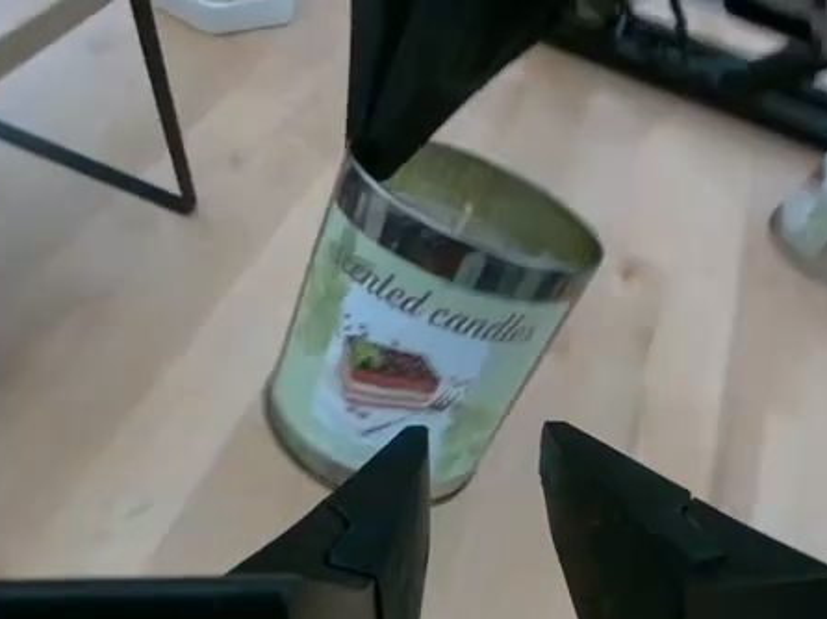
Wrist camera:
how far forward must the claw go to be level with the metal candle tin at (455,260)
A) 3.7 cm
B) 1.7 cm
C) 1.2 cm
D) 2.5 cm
A
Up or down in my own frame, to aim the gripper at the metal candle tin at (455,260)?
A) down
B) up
B
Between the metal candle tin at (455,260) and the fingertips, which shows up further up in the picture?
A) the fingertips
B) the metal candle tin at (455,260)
B
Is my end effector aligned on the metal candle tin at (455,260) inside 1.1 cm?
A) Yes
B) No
B
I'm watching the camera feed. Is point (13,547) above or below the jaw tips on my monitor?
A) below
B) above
A
